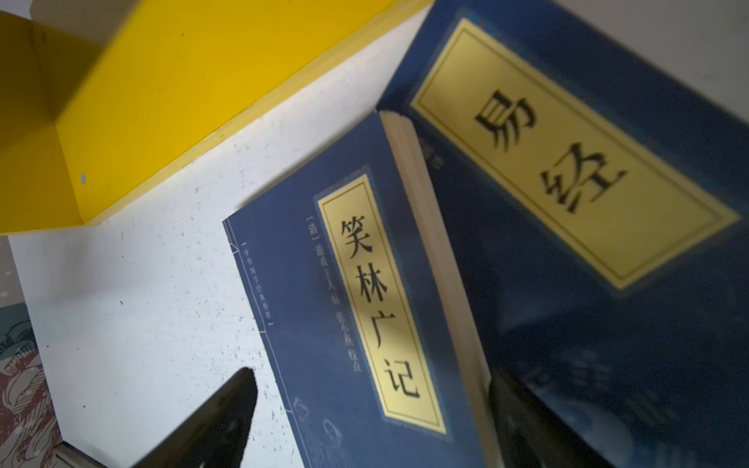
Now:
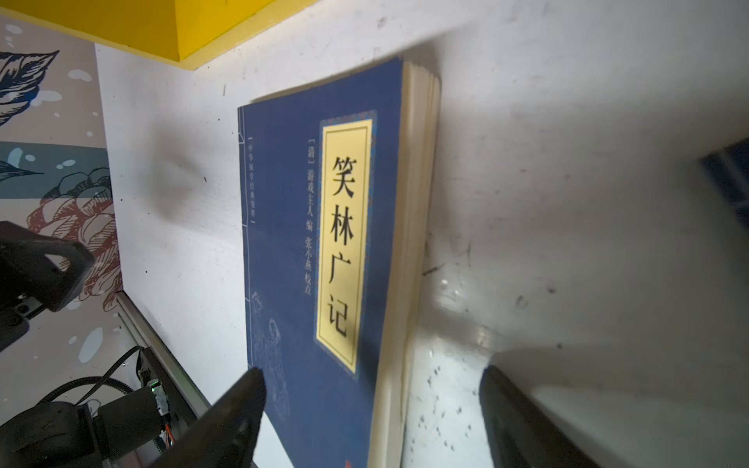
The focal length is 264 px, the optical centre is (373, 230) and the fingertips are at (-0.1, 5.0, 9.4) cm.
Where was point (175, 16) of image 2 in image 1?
[75, 194]
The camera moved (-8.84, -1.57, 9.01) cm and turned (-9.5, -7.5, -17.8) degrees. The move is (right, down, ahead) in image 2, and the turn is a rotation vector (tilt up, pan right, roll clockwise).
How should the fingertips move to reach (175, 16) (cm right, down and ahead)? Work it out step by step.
In image 1: (75, 194)
Lens distortion: small, but non-square pixels can throw off triangulation
Depth by eye ≈ 19.3 cm
Right of the camera ≈ -14.6 cm
Down from the camera ≈ -14.7 cm
Offset = (right, down, depth) - fingertips = (-14.6, -14.7, 19.3) - (-0.1, 5.0, 9.4) = (-14.5, -19.7, 9.9) cm
Between the fingers? no
